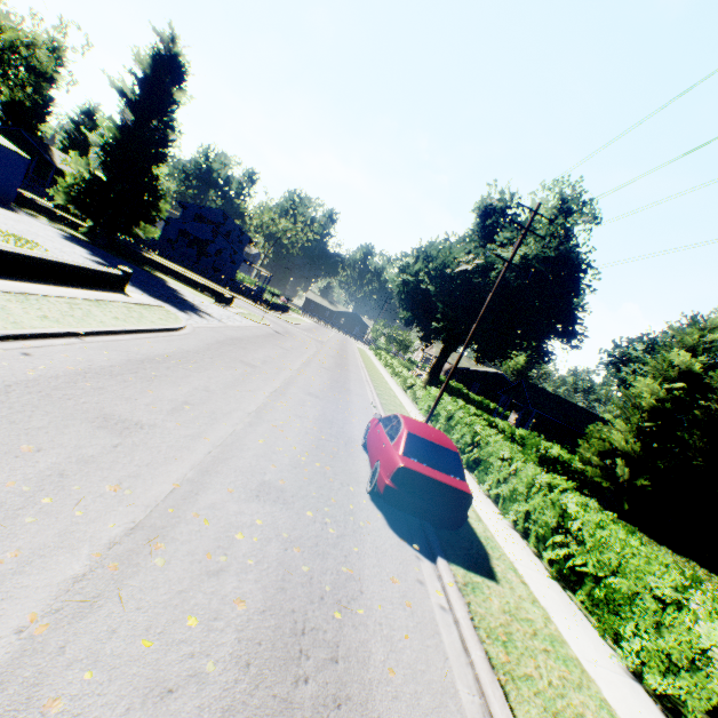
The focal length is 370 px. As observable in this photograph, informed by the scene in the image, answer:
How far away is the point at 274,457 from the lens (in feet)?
24.1

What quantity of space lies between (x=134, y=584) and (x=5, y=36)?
1904 inches

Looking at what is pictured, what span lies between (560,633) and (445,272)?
102 feet

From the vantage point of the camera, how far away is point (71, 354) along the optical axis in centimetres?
747

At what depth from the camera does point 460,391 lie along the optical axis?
5468 cm

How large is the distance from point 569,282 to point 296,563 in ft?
136

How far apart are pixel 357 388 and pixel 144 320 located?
11445 millimetres

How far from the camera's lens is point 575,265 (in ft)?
122

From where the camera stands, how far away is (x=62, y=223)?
28449 millimetres

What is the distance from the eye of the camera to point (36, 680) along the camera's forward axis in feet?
8.06

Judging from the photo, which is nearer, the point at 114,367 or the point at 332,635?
the point at 332,635

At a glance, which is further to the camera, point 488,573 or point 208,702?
point 488,573

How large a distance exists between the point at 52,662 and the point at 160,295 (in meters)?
19.3

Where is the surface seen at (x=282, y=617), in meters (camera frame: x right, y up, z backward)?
(-0.80, -2.73, -3.85)

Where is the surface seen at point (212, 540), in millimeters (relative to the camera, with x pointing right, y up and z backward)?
(-1774, -2192, -4421)

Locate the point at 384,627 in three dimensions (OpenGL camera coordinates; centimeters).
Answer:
(31, -324, -442)

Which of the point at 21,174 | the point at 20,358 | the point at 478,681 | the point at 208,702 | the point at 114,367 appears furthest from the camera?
the point at 21,174

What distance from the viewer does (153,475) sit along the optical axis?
5.07 meters

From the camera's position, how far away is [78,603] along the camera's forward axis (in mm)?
3043

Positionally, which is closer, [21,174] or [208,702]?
[208,702]

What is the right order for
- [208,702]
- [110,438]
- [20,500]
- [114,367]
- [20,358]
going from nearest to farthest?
[208,702], [20,500], [110,438], [20,358], [114,367]

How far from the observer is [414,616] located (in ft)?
15.9

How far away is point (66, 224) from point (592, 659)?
38.0 meters
